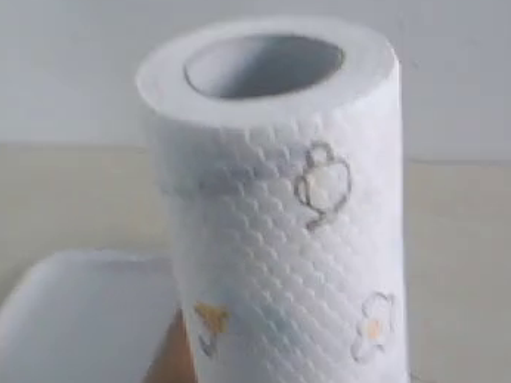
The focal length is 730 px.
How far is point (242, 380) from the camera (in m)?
0.246
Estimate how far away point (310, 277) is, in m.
0.221
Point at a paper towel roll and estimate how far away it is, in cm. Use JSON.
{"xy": [272, 113], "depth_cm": 20.1}
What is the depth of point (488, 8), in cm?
55.2
